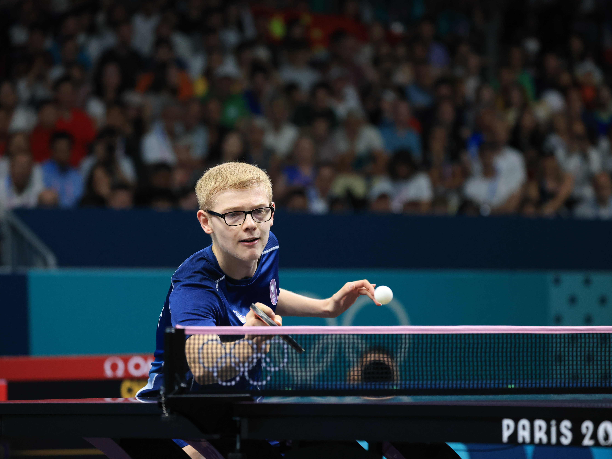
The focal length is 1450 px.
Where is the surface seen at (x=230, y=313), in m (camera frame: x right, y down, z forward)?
(-0.30, 0.33, 5.75)

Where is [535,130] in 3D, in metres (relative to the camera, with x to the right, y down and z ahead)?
(2.88, -1.25, 18.25)

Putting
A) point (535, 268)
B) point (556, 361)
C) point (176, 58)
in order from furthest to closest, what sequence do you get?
point (176, 58)
point (535, 268)
point (556, 361)

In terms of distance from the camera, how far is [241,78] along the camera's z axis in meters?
17.5

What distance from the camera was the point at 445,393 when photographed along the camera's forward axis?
497 centimetres

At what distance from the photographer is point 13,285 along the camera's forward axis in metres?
11.8

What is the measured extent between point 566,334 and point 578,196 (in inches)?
488

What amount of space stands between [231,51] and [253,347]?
543 inches

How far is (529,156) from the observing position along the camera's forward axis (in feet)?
58.5

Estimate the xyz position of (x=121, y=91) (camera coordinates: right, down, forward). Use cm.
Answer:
(-211, -157, 1662)

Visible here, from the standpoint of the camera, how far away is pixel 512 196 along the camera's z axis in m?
16.4

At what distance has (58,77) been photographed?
16.4 meters

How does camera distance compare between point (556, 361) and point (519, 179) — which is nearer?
point (556, 361)

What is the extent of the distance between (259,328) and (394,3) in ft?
62.0

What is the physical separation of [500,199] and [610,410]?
1260cm

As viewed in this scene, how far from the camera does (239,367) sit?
15.9 feet

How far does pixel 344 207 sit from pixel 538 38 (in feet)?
25.4

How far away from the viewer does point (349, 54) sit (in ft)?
63.2

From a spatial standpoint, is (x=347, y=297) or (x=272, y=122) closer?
(x=347, y=297)

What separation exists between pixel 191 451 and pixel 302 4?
16.9 m

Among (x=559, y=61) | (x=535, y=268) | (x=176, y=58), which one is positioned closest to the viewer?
(x=535, y=268)

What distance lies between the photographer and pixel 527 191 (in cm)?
1682

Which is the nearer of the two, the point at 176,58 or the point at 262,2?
the point at 176,58
